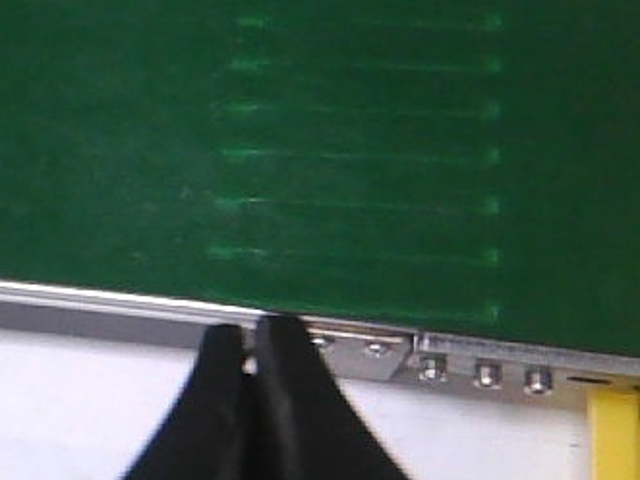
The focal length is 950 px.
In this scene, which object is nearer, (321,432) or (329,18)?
(321,432)

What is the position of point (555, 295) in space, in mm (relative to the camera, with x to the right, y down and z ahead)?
(63, 14, 267)

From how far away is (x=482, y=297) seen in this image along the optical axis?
0.265m

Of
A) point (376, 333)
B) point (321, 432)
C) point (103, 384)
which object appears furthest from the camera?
point (103, 384)

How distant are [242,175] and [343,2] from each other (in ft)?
0.209

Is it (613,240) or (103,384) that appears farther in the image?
(103,384)

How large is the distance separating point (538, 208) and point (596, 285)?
25 mm

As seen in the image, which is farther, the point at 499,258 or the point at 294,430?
the point at 499,258

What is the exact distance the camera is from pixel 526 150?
27.8 centimetres

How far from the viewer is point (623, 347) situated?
0.865 feet

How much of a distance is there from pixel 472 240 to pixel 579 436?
0.093 m

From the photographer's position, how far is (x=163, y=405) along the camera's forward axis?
32.1 cm

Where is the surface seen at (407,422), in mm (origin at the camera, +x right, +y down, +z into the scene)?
(28, 59, 325)

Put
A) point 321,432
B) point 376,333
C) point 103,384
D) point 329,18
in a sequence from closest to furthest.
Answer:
point 321,432
point 376,333
point 329,18
point 103,384

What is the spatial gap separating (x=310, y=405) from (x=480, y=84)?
205 mm

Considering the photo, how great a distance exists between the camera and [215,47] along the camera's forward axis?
282 millimetres

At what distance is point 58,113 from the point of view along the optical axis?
0.896ft

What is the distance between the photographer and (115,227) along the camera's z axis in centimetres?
26.5

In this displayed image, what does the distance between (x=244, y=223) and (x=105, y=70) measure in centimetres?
6.3

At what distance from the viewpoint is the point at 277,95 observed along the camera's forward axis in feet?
0.914

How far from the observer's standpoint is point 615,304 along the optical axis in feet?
0.875

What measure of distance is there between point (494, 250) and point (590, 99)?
0.056 m

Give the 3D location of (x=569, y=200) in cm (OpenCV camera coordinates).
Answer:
(7.0, -1.2, 27.4)
